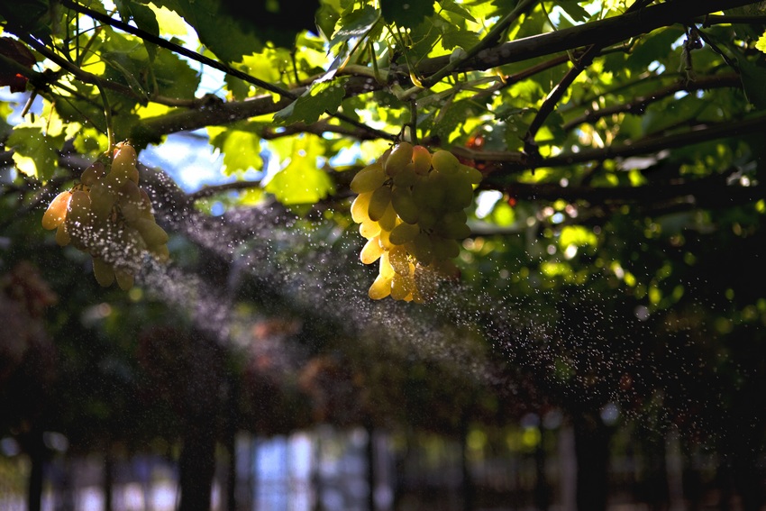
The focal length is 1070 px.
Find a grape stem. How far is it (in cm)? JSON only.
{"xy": [107, 119], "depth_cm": 129.9}
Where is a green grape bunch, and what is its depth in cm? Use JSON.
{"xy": [412, 219], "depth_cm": 118.1}
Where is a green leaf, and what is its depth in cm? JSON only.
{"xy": [313, 104], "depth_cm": 123.4}
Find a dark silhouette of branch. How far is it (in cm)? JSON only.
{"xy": [657, 96], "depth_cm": 175.1}
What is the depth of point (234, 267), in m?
2.08
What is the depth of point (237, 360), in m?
2.11
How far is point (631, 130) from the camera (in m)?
2.26
